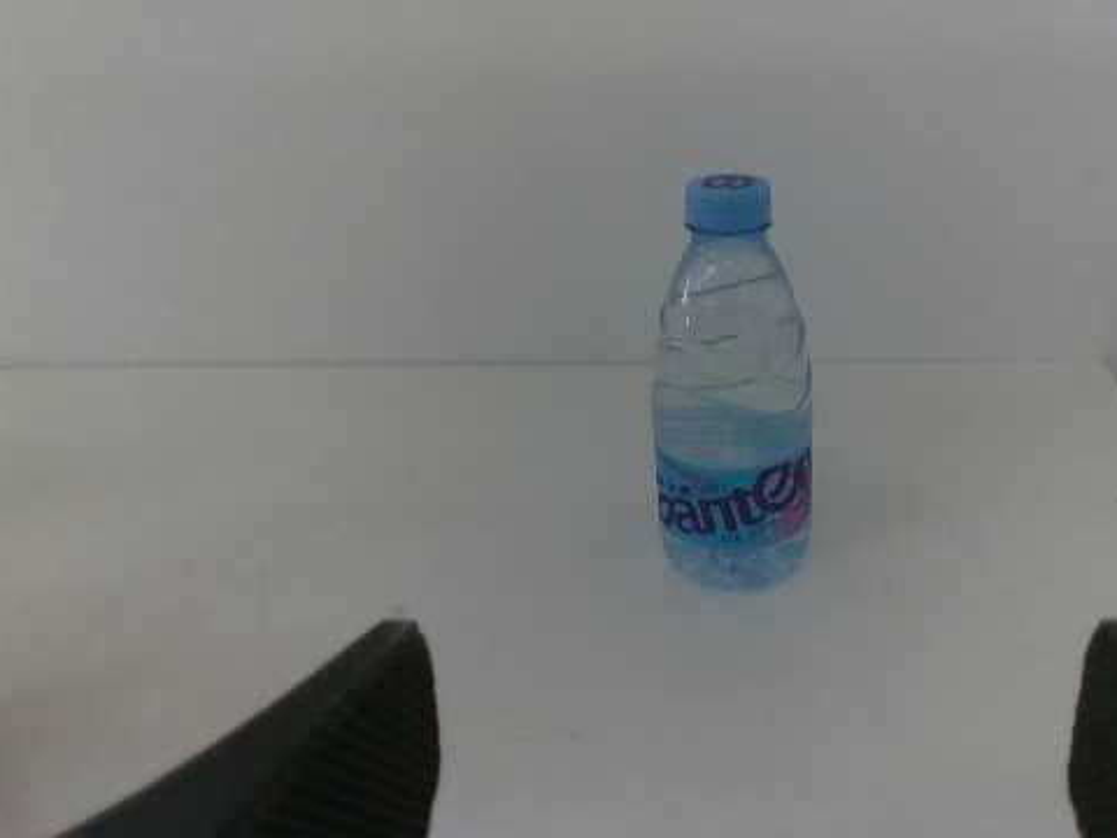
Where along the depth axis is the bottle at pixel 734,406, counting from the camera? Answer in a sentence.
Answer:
In camera coordinates, the bottle at pixel 734,406 has a depth of 40.5 cm.
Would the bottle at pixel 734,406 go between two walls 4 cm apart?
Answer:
no
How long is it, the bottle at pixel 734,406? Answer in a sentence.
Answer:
The maximum extent of the bottle at pixel 734,406 is roughly 16.6 cm.
